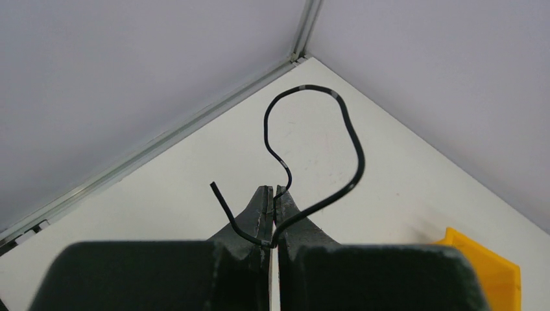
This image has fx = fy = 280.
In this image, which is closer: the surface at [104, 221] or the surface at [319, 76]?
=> the surface at [104, 221]
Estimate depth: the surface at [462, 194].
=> roughly 57.1 cm
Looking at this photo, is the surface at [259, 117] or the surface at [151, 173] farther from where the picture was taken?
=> the surface at [259, 117]
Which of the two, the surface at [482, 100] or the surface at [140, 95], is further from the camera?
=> the surface at [482, 100]
